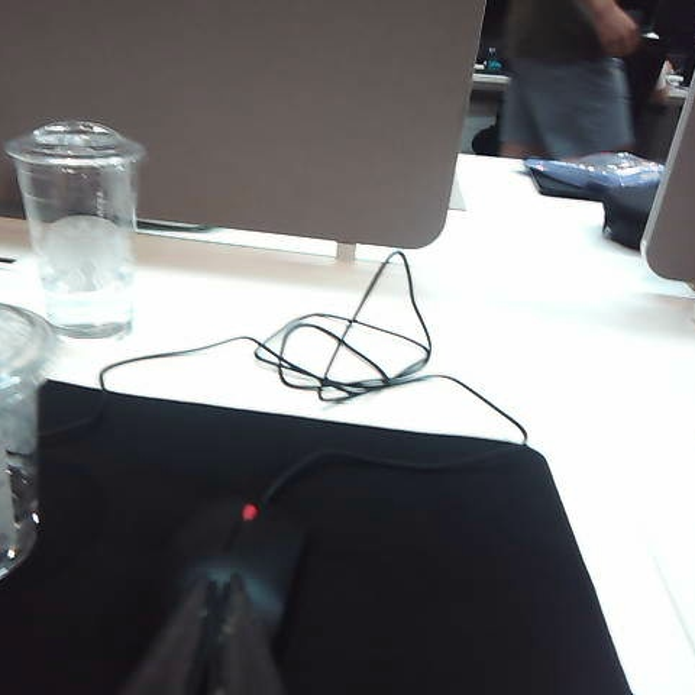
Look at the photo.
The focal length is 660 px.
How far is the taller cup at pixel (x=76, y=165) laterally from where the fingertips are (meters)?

0.136 left

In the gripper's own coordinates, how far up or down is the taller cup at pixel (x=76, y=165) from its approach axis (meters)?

0.045 down

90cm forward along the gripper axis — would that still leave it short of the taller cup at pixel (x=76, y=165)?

No

